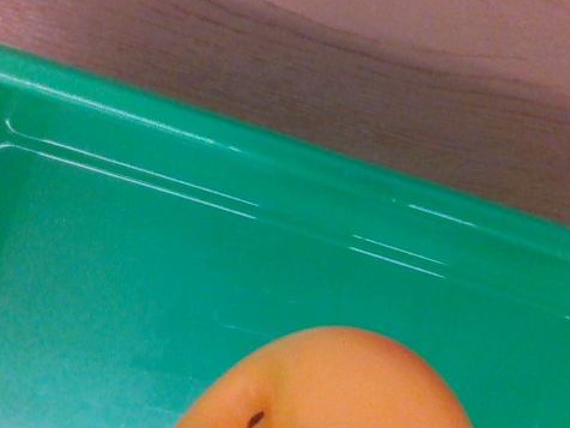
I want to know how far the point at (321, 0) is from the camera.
38 centimetres
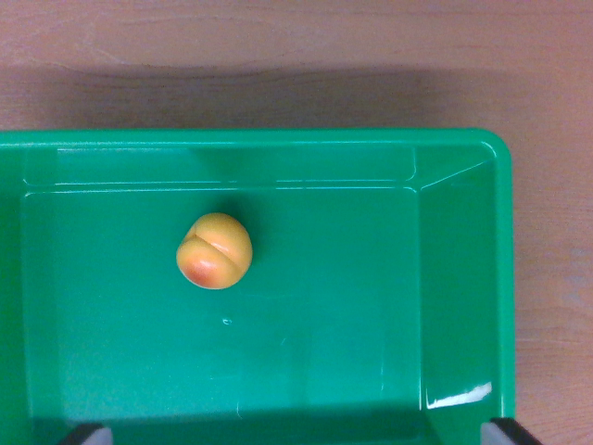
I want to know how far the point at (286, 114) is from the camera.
50 centimetres
